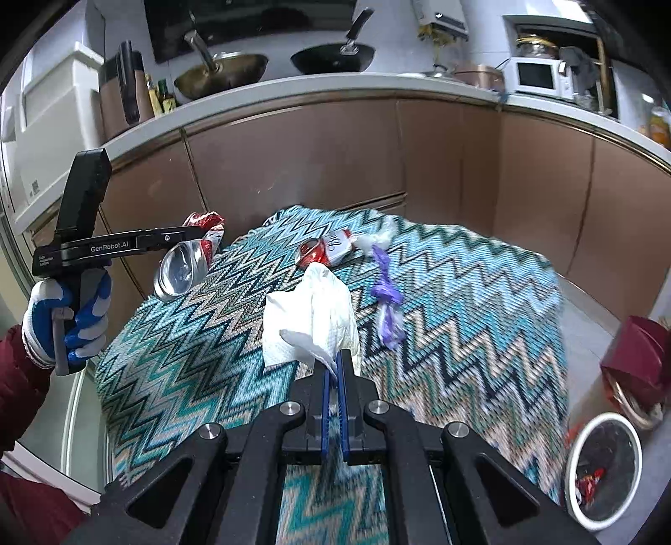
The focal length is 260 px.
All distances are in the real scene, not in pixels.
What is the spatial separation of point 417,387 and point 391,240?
273mm

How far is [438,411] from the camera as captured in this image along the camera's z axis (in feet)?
0.632

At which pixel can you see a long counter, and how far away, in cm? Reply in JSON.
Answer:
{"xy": [378, 82], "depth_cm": 51.7}

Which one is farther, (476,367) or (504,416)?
(476,367)

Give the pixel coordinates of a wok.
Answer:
(222, 73)

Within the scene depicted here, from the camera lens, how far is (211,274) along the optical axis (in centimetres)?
43.2

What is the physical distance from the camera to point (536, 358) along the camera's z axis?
20.1cm

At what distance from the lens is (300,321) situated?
0.406 feet

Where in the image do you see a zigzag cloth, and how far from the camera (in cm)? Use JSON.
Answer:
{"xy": [461, 336], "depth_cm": 25.1}

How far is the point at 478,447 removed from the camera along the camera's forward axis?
0.170ft

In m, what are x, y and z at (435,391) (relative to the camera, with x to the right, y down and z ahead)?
(0.094, 0.090, 0.208)

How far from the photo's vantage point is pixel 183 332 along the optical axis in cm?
32.8

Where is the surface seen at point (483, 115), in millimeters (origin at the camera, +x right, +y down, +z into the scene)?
(602, -699, 710)

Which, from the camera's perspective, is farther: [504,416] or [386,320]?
[386,320]

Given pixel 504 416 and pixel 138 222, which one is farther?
pixel 138 222

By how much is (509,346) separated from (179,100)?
1101mm

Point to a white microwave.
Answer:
[539, 78]

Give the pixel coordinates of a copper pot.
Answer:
[478,76]

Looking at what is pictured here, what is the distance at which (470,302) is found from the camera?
11.30 inches

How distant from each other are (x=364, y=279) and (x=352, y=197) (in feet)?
1.368

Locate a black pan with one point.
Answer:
(334, 59)

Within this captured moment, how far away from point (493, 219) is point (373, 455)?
52.32 inches

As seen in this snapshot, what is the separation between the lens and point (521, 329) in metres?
0.231
